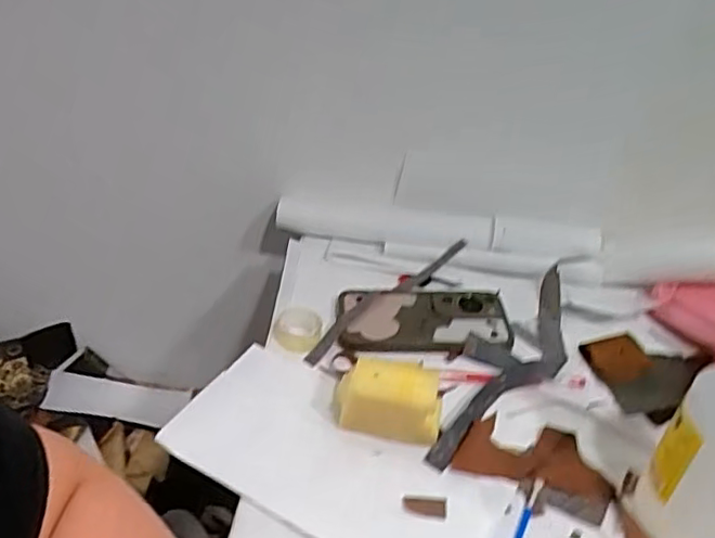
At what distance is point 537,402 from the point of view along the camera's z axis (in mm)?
561

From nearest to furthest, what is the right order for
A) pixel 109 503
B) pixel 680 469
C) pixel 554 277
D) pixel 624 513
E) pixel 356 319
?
pixel 109 503
pixel 680 469
pixel 624 513
pixel 356 319
pixel 554 277

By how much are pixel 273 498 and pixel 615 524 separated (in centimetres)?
24.7

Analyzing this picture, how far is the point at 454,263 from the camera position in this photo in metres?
0.703

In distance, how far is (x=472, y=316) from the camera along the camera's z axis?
0.636 metres

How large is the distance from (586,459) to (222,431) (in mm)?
285

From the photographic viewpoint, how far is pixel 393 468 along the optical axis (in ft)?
1.628

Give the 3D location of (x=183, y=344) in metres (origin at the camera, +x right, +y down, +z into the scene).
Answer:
(-0.248, 0.107, 0.939)

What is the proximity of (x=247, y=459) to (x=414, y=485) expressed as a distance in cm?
12.6

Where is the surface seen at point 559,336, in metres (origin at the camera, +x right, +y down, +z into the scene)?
(0.195, 0.065, 0.637)

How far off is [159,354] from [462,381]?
52.8 cm

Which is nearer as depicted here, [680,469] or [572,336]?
[680,469]

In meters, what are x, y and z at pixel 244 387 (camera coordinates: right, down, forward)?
(-0.095, 0.099, 0.551)

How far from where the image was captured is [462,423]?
53.0cm

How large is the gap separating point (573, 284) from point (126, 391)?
2.133 ft

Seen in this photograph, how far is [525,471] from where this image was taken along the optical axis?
1.639 ft

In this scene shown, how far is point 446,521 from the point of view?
0.462 metres

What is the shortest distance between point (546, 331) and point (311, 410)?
250 mm

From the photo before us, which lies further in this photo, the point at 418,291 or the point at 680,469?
the point at 418,291

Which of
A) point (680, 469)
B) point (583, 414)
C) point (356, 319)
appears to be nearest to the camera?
point (680, 469)

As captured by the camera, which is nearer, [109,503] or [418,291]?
[109,503]

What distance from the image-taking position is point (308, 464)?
49.6 cm

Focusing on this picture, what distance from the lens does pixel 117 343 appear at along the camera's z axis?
94.5 cm
